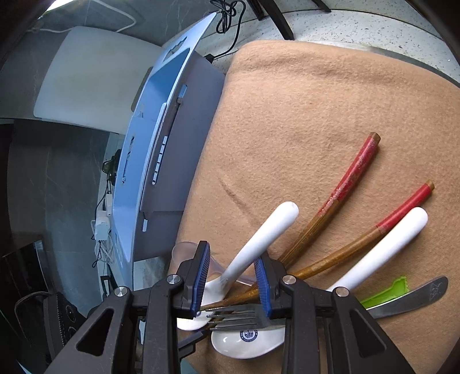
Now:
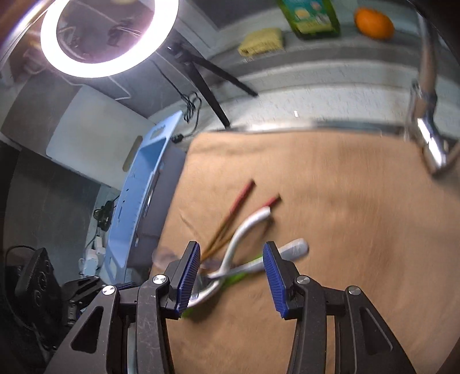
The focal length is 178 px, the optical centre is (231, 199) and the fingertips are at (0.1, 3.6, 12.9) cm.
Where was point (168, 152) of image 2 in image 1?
[193, 69]
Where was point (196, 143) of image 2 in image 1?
[245, 54]
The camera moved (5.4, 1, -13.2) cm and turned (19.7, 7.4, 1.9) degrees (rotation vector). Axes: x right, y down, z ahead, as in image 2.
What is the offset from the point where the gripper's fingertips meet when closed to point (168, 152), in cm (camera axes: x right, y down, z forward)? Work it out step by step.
Same point in image 1: (193, 69)
Lens distortion: too large to triangulate
Depth by eye ≈ 30.4 cm
Right of the camera ≈ -11.5 cm
Down from the camera ≈ -8.8 cm
From the fingertips = (right, down, depth) - fingertips = (-11.5, -8.8, 30.4) - (0.1, 3.6, 12.9) = (-11.6, -12.4, 17.5) cm
Between the fingers? no
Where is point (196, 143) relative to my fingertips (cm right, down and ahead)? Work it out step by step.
Same point in image 1: (245, 54)
Lens distortion: too large to triangulate
Depth by eye ≈ 31.0 cm
Right of the camera ≈ -6.3 cm
Down from the camera ≈ -10.2 cm
From the fingertips = (right, down, depth) - fingertips = (-6.3, -10.2, 31.0) - (0.1, 3.6, 12.9) = (-6.4, -13.8, 18.1) cm
Between the fingers? no
